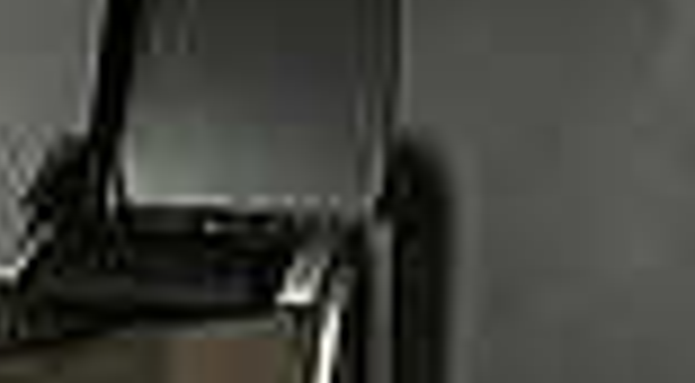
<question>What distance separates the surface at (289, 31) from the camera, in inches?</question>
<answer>Approximately 19.2 in</answer>
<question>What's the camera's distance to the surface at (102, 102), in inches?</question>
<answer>Approximately 19.3 in</answer>
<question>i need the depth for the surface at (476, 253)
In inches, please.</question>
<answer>Approximately 15.7 in</answer>
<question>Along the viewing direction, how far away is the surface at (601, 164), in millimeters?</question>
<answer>Approximately 398 mm</answer>
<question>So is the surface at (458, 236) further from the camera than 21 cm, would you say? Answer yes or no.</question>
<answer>Yes</answer>
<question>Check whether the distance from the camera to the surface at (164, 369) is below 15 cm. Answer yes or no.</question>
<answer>No</answer>
